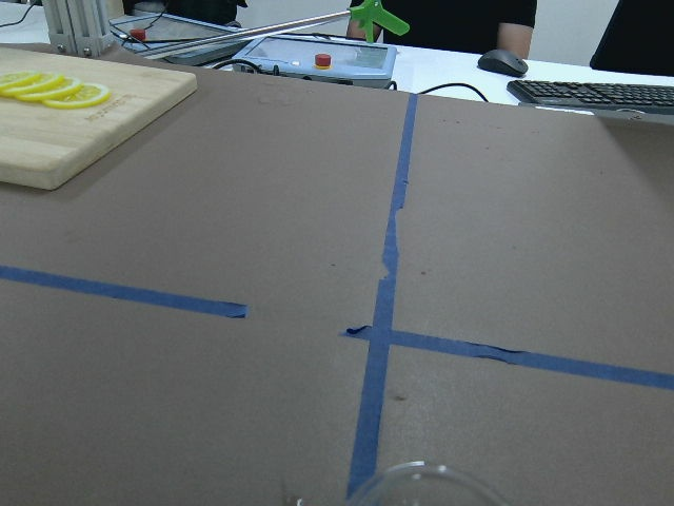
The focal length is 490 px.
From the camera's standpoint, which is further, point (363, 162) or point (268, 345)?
point (363, 162)

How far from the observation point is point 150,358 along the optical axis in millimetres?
228

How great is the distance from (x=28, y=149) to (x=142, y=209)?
104 millimetres

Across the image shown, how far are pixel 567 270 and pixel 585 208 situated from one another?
94mm

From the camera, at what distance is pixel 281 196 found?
35.9cm

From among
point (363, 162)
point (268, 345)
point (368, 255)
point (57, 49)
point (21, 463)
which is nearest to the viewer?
point (21, 463)

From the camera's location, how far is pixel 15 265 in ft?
0.900

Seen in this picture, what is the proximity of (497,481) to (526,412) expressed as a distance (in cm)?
3.9

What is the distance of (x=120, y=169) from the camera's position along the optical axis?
0.373 m

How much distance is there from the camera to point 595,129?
0.520 m

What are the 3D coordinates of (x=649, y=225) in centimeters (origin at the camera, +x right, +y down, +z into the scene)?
(23.2, -2.0, 36.3)

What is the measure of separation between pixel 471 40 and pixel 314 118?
0.997 meters

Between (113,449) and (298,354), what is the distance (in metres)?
0.087

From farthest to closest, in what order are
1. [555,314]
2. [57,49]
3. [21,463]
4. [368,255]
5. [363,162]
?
1. [57,49]
2. [363,162]
3. [368,255]
4. [555,314]
5. [21,463]

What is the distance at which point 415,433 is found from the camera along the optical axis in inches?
8.10

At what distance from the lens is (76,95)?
43.3 cm

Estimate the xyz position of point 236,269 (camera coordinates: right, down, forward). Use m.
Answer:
(-0.060, 0.011, 0.286)

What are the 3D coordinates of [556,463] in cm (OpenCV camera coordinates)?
(8.9, 8.7, 19.9)

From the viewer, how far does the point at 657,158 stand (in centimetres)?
46.7

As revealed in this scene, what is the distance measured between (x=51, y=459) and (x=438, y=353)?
172mm

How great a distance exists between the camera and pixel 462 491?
0.187 meters

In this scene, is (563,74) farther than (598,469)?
Yes
